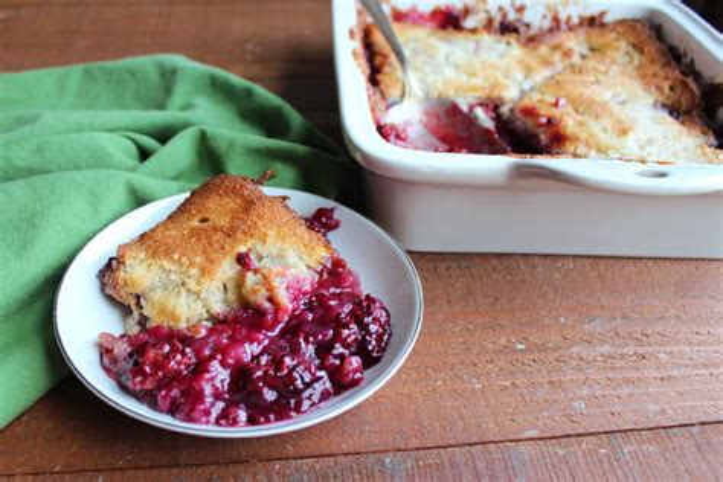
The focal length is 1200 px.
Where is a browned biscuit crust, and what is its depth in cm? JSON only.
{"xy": [209, 252], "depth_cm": 53.1}
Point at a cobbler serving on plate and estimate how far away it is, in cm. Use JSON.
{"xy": [238, 310], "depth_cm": 52.3}
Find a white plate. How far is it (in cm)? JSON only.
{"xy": [107, 316], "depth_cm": 53.2}
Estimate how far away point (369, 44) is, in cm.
70.7
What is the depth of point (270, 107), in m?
0.67
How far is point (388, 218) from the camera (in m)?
0.60
